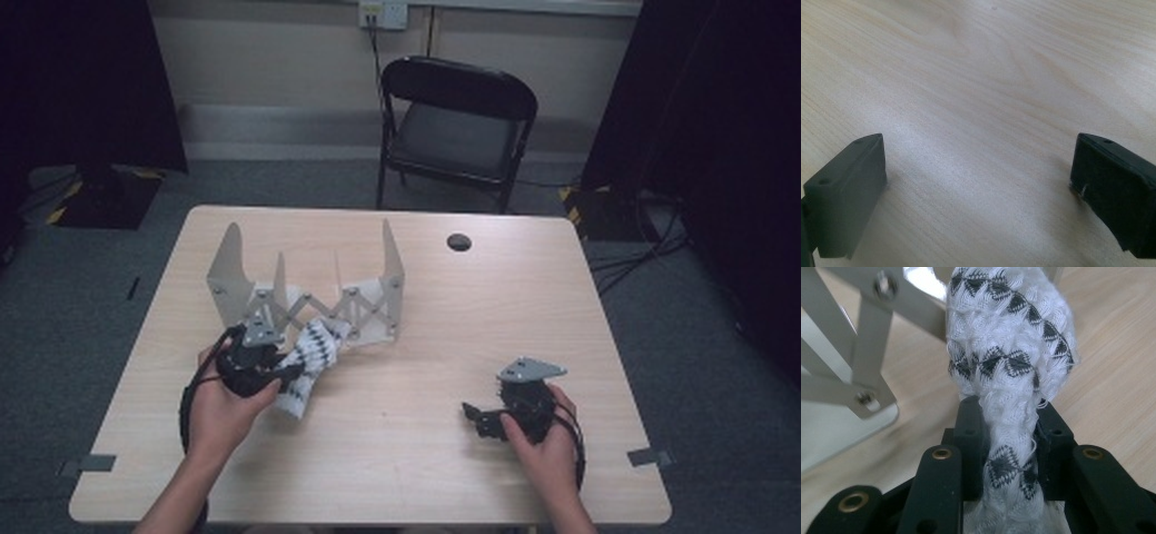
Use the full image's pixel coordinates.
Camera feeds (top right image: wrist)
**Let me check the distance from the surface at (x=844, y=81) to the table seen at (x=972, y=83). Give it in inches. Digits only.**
2.7

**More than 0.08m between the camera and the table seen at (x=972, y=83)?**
yes

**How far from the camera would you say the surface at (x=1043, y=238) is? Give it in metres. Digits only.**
0.095

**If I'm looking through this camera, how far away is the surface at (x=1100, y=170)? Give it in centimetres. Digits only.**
7.8

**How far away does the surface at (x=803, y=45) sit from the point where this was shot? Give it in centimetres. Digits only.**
13.4

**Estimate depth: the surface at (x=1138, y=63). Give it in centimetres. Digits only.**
14.4

